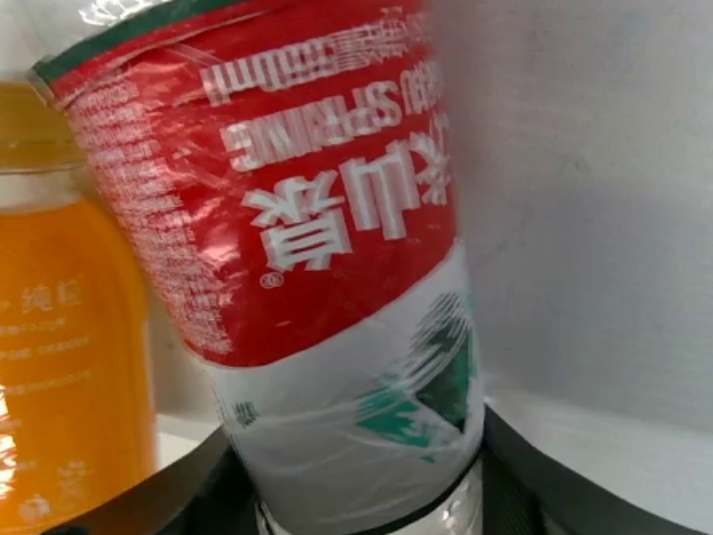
The depth of the red-labelled bottle @ [316, 249] is 3 inches.
The depth of the spot at [577, 380] is 6 inches.
The depth of the spot at [239, 26] is 3 inches.
The depth of the spot at [334, 390] is 4 inches.
The depth of the spot at [422, 188] is 3 inches.
The depth of the spot at [226, 193] is 3 inches.
Going straight from the spot at [577, 380] to the red-labelled bottle @ [316, 249] covers 4 inches.
